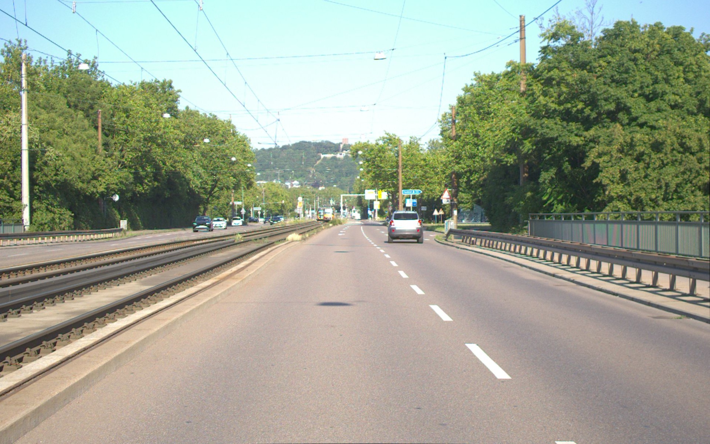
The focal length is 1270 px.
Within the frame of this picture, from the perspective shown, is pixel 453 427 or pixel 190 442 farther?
pixel 453 427

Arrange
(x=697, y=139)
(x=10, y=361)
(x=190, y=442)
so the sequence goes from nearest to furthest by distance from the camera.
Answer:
(x=190, y=442), (x=10, y=361), (x=697, y=139)

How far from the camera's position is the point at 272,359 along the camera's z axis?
12.7 meters

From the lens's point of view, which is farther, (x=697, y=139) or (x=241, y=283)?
(x=697, y=139)

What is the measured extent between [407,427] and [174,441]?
1.63 m

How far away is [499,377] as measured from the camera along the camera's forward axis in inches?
452

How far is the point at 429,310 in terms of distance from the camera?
18627 millimetres

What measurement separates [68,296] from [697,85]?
44.7 meters

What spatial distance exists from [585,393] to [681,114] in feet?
150

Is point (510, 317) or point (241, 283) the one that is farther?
point (241, 283)

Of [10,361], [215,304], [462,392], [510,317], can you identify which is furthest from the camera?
[215,304]

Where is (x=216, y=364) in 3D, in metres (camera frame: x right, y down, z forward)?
(-1.31, 1.40, 12.14)

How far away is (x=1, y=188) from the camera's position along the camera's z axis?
3062 inches

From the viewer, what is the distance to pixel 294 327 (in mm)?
15921

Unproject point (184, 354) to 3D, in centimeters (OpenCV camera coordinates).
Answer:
(-173, 140, 1301)

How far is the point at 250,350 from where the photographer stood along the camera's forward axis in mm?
13414

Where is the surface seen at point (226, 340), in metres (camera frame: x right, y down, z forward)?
(-1.43, 1.39, 14.40)

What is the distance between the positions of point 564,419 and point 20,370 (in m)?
5.10

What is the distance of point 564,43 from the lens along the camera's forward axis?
2450 inches

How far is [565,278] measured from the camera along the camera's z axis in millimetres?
27822

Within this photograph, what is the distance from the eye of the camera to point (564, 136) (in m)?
61.8

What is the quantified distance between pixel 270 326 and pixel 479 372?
4.93 m

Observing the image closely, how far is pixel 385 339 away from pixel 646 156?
42632mm
